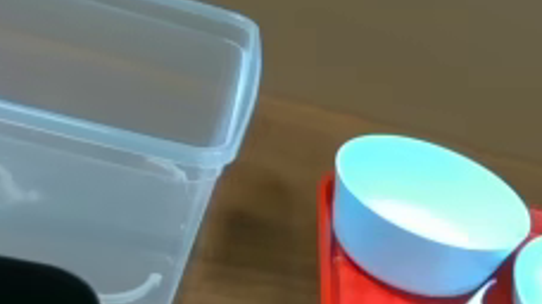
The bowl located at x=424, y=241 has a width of 102 millimetres.
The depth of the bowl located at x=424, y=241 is 405 millimetres.
